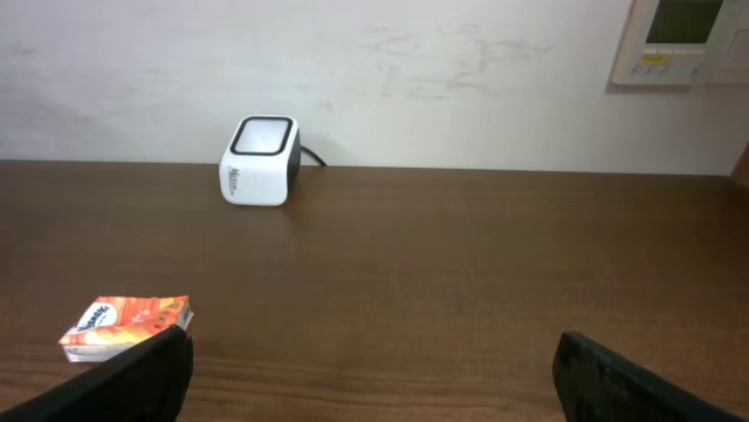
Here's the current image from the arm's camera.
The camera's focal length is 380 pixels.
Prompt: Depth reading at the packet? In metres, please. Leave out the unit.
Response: 0.29

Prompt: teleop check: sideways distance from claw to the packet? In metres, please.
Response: left by 0.19

